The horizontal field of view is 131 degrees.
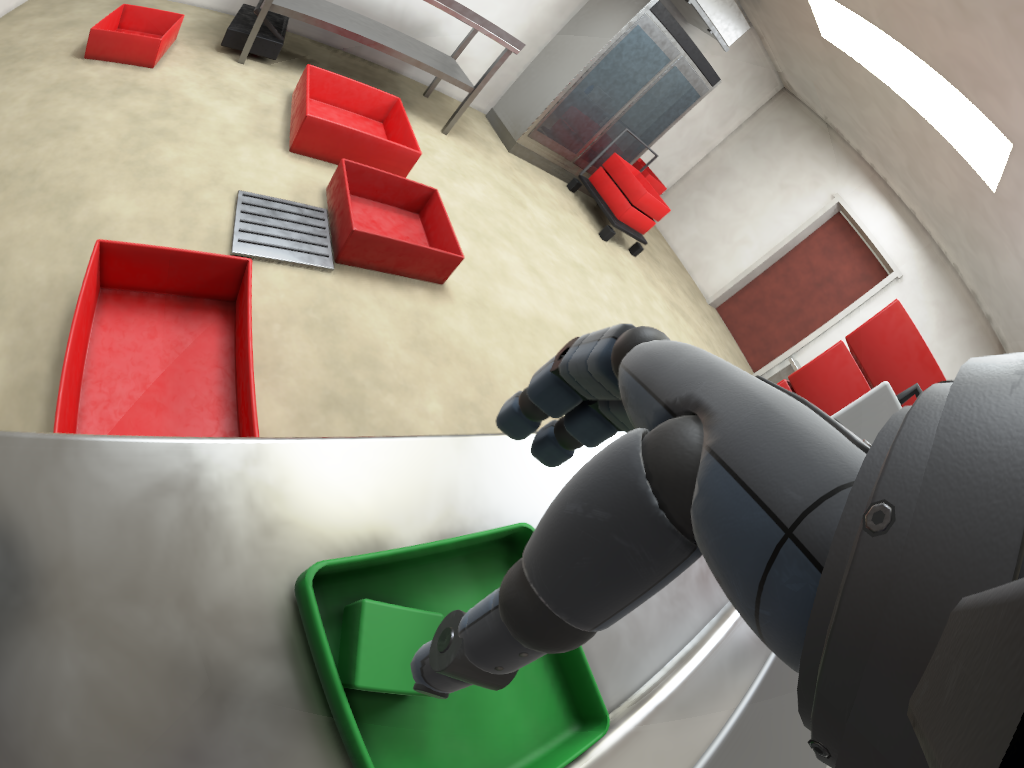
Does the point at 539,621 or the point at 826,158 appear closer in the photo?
the point at 539,621

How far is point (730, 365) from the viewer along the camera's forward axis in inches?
3.24

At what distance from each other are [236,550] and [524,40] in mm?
4582

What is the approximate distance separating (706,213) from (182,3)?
6.375 meters

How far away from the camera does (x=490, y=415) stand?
5.490 feet

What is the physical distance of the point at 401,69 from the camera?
323.9cm

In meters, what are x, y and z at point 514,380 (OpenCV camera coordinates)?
(0.011, -0.015, 1.884)

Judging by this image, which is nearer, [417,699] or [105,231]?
[417,699]

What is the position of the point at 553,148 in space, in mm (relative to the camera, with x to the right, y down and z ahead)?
(388, -2201, 3763)

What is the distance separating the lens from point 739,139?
502.8cm

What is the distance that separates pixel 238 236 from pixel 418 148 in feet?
3.759

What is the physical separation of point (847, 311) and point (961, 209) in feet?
6.467

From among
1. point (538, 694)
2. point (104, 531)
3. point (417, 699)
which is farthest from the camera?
point (538, 694)

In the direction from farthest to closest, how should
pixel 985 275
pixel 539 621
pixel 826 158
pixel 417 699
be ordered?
1. pixel 826 158
2. pixel 985 275
3. pixel 417 699
4. pixel 539 621

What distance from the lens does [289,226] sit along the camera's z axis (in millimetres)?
1485

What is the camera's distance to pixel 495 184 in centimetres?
299.3

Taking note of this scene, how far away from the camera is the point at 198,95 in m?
1.513

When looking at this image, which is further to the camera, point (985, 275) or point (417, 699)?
point (985, 275)

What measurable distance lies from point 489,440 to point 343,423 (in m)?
1.080

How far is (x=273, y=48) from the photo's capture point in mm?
1947

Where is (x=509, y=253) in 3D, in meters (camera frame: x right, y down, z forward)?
(-0.014, -0.754, 2.504)

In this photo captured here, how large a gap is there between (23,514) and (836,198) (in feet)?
20.337

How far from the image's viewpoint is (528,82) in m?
3.509
